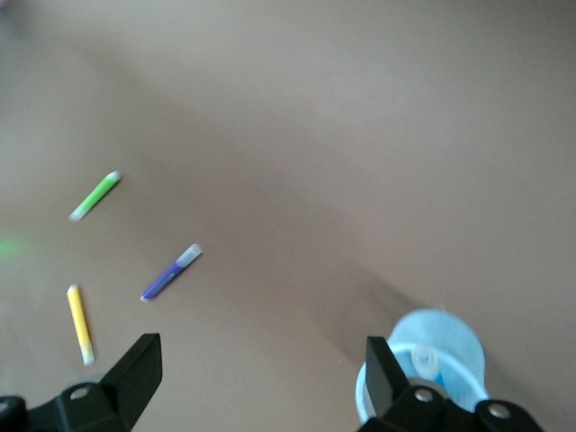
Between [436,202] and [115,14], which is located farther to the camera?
[115,14]

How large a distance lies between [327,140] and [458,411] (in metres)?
0.293

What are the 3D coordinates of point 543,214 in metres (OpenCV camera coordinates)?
(0.199, -0.002, 0.272)

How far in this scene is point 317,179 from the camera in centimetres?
36.9

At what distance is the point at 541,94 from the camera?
27.1cm

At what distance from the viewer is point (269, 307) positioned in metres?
0.403

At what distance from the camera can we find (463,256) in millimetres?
301

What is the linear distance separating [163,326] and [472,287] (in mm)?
402

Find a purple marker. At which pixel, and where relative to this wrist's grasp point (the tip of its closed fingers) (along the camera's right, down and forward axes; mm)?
[169,273], offset (-153, 16, 308)

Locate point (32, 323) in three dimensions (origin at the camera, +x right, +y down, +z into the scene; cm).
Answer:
(-51.0, 21.1, 68.4)

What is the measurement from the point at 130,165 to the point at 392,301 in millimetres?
420

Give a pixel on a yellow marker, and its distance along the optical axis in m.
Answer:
(80, 324), 0.588 m

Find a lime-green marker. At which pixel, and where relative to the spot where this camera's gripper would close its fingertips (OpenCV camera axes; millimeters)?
(94,195), offset (-306, -95, 398)

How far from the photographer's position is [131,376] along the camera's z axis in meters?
0.122

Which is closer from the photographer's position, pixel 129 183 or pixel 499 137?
pixel 499 137

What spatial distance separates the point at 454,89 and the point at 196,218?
32.7 cm

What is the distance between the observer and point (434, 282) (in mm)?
313

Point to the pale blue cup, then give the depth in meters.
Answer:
(443, 358), 0.224 meters

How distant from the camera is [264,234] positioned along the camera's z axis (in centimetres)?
40.4

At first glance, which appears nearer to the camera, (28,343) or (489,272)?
(489,272)

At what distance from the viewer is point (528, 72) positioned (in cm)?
27.4
